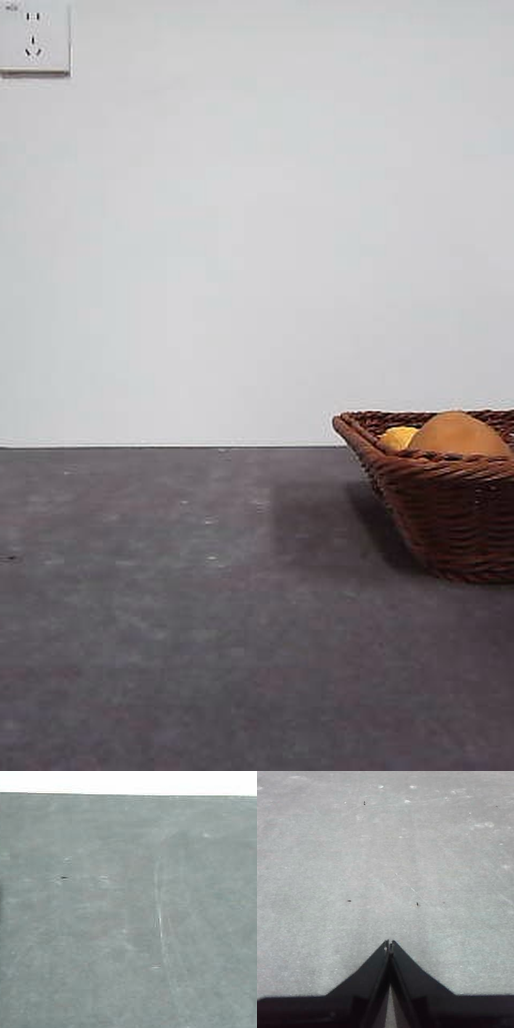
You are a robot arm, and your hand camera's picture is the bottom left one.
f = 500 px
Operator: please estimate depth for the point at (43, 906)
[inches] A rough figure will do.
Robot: Approx. 17 inches
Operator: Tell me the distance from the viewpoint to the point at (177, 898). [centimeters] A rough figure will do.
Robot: Approx. 48 centimeters
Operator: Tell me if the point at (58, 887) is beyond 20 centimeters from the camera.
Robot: Yep
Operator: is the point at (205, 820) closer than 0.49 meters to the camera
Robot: Nope
